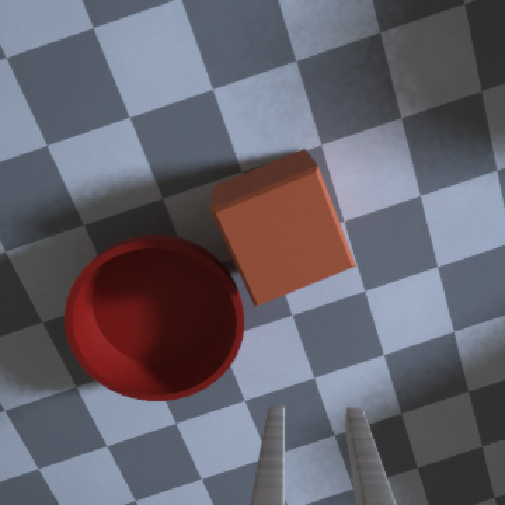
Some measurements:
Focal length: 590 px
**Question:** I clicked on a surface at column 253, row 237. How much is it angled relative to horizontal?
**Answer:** 0°

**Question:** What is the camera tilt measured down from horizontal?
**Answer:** 71°

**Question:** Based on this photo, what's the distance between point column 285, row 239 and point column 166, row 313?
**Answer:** 5 centimeters

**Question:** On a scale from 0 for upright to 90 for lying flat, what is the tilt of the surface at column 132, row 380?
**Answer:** 7°

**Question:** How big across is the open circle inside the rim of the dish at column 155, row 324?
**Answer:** 5 centimeters

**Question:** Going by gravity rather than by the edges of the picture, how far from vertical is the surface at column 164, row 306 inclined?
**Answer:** 90°

